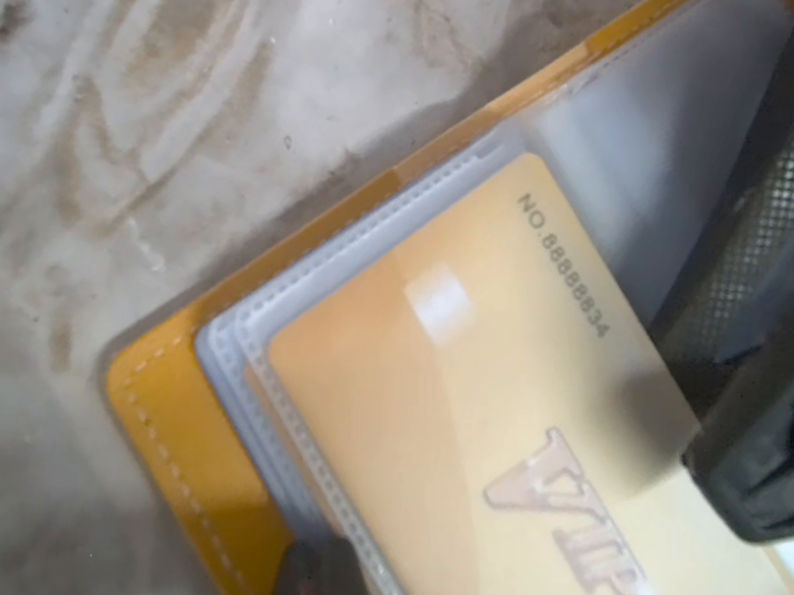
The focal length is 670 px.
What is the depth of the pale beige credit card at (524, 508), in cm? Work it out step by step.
Physical span ≈ 5.3 cm
Opposite edges: (400, 583), (690, 411)
Span in pixels = √((690 − 400)² + (583 − 411)²) = 337 px
Depth = focal length × physical span / span in pixels = 670 × 5.3 / 337 = 10.5 cm
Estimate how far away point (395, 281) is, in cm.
9.8
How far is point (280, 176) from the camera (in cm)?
11.2
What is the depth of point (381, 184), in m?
0.112
